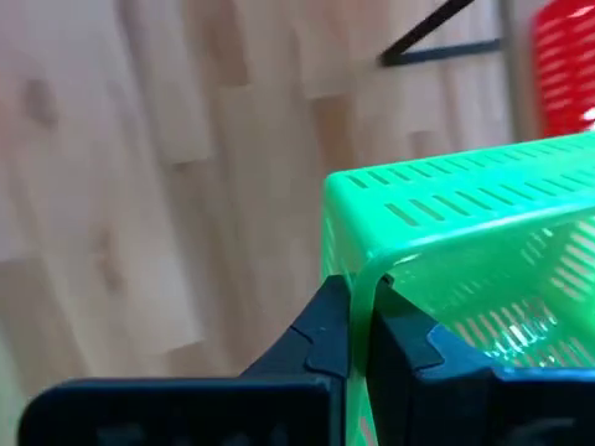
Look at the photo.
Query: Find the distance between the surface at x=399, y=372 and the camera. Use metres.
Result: 0.066
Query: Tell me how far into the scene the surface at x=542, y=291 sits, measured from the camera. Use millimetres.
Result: 175
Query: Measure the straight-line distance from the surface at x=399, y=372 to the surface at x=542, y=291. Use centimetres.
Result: 14.3
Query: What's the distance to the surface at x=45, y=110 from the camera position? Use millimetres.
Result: 287
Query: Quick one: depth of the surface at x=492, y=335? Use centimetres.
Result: 16.8
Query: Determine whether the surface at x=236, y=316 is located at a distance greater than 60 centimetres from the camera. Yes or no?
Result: no
